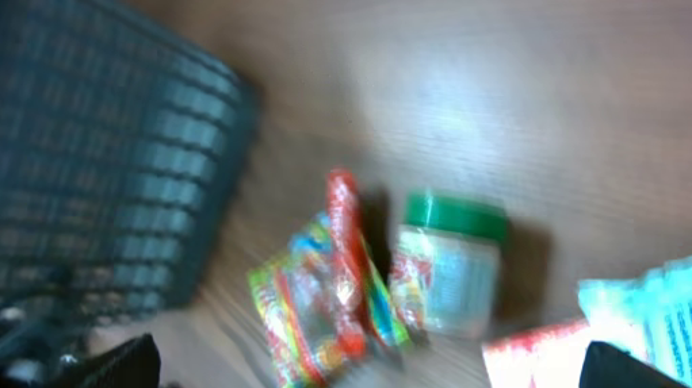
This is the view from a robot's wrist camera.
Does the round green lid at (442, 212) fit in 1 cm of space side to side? no
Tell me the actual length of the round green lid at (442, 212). roughly 6.6 cm
